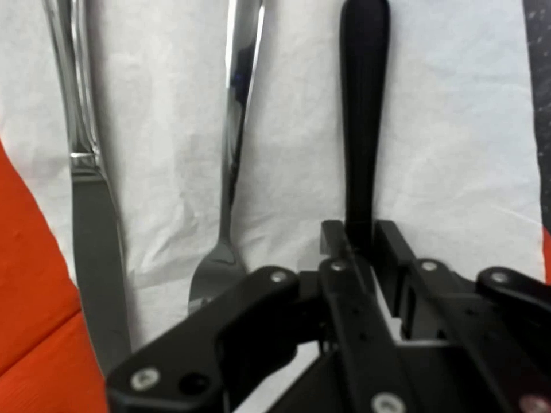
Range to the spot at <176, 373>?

8.5 cm from the camera.

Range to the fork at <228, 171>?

16.2 cm from the camera.

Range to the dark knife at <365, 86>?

14.7 cm from the camera.

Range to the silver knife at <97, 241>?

17.4 cm from the camera.

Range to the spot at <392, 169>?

16.0 cm from the camera.

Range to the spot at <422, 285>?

11.9 cm from the camera.

